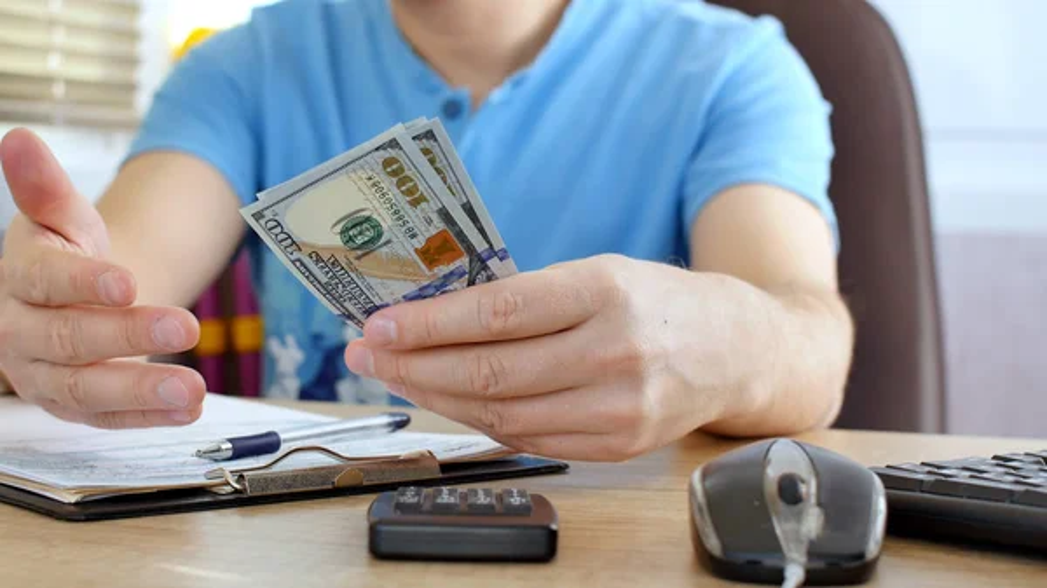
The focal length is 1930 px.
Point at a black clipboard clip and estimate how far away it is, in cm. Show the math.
Pixel: (327, 473)
Edges: (205, 477), (438, 464)
Apparent size = sqrt((438 - 205)**2 + (477 - 464)**2) = 233 px
Actual size ~ 9.9 cm
Distance from the camera = focal length * actual size / apparent size = 1930 * 9.9 / 233 = 82.0 cm
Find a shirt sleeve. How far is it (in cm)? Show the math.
Pixel: (763, 128)
Edges: (688, 234), (779, 23)
Apparent size = sqrt((779 - 688)**2 + (234 - 23)**2) = 230 px
Actual size ~ 15.4 cm
Distance from the camera = focal length * actual size / apparent size = 1930 * 15.4 / 230 = 129.2 cm
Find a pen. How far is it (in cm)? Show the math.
Pixel: (299, 435)
Edges: (196, 454), (409, 417)
Apparent size = sqrt((409 - 196)**2 + (454 - 417)**2) = 216 px
Actual size ~ 9.5 cm
Distance from the camera = focal length * actual size / apparent size = 1930 * 9.5 / 216 = 84.9 cm
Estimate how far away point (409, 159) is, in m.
0.783
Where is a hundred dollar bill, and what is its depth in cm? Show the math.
Pixel: (372, 229)
Edges: (241, 210), (492, 250)
Apparent size = sqrt((492 - 241)**2 + (250 - 210)**2) = 254 px
Actual size ~ 10.6 cm
Distance from the camera = focal length * actual size / apparent size = 1930 * 10.6 / 254 = 80.5 cm
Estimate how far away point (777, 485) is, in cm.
69.8
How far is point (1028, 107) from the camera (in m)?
1.906
